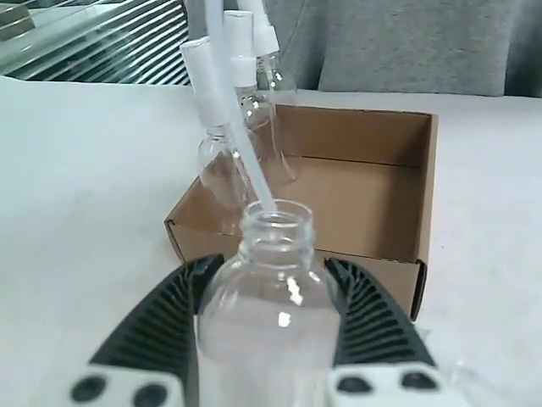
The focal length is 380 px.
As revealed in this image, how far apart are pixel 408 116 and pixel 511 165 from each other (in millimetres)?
103

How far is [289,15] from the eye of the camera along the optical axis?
436mm

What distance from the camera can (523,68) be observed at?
1.262 feet

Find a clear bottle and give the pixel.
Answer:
(273,297)

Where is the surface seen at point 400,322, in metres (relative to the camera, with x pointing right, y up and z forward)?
(0.030, -0.029, 0.094)

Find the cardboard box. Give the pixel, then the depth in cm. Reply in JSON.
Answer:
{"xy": [373, 191], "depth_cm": 31.5}

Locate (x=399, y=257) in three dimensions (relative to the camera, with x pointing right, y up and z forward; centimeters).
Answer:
(8.2, -3.7, 26.2)

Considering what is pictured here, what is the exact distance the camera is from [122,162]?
0.390 metres

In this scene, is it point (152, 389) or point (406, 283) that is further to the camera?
point (406, 283)

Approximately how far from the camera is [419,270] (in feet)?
0.643

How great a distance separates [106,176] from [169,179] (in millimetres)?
66

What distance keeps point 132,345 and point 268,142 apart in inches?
8.77

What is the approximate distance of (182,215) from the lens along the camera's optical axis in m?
0.253

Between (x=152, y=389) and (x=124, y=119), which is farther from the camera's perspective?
(x=124, y=119)

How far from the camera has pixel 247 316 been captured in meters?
0.106

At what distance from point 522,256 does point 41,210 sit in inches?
15.16

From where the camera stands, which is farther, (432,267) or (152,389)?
(432,267)

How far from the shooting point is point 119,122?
1.501 ft

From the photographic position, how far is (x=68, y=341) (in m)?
0.239
